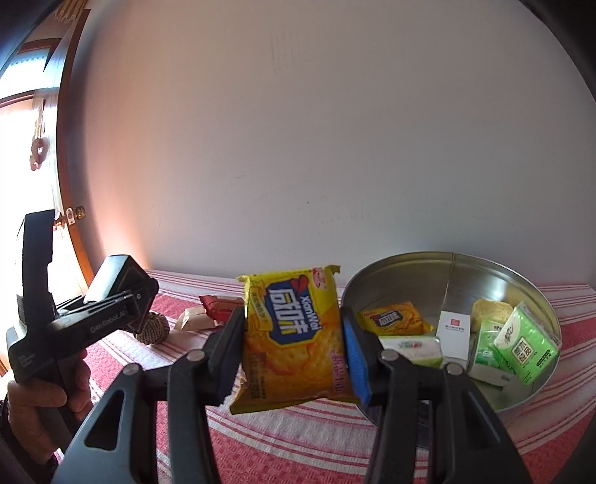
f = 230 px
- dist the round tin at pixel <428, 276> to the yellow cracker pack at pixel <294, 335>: 25 cm.
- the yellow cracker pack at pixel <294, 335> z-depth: 10 cm.
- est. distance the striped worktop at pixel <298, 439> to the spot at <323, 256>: 28 cm.
